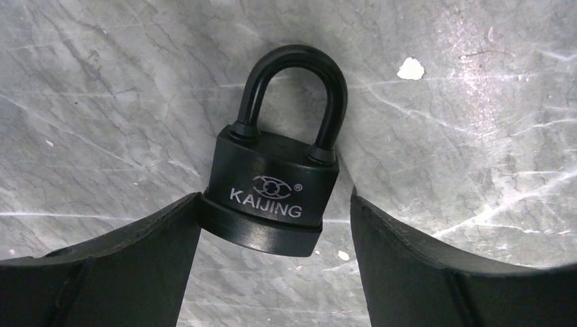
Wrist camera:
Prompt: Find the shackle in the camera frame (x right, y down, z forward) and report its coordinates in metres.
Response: (0.005, -0.041, 0.111)

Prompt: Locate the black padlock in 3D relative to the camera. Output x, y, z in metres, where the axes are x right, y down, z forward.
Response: (-0.006, 0.003, 0.117)

